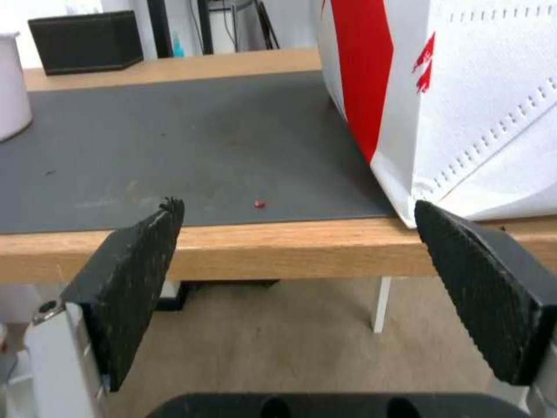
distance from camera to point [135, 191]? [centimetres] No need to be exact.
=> 27
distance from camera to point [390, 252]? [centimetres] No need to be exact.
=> 22
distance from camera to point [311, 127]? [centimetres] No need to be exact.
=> 36
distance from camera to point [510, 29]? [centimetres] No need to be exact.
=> 16
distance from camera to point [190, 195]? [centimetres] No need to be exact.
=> 26
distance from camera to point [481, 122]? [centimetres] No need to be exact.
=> 18
